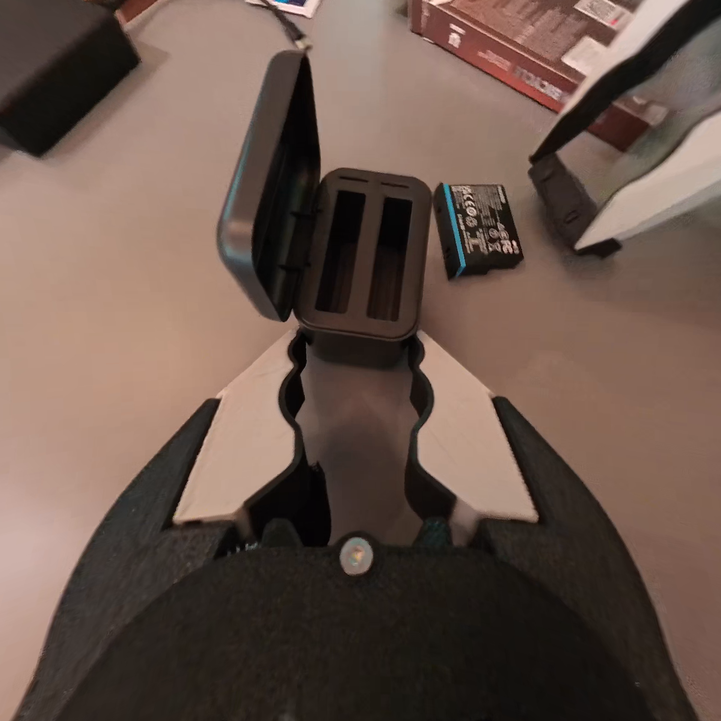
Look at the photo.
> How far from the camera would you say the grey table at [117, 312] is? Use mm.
162
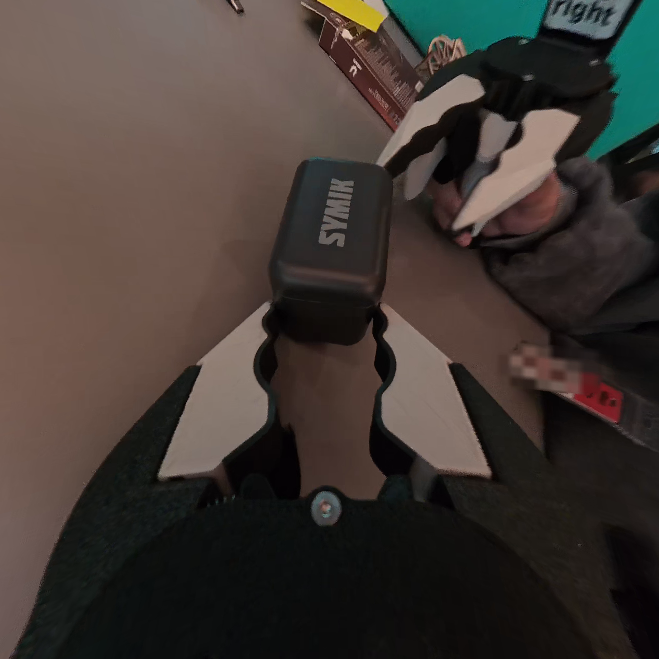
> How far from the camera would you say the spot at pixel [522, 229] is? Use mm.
238
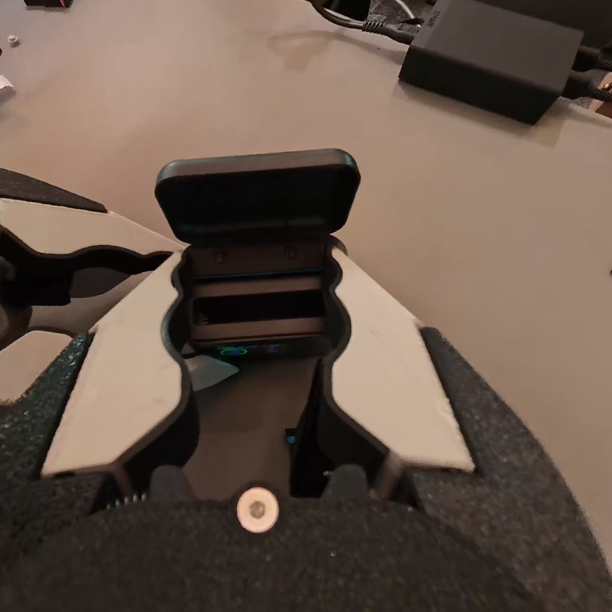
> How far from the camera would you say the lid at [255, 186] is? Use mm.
123
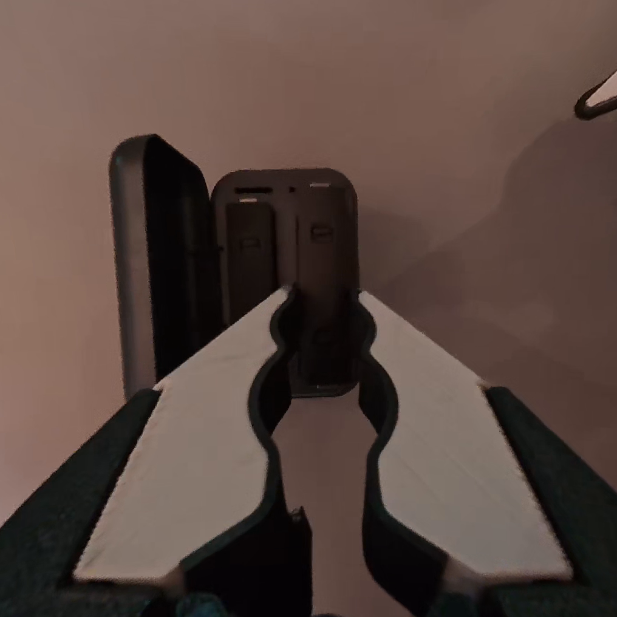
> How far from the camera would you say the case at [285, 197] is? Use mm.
160
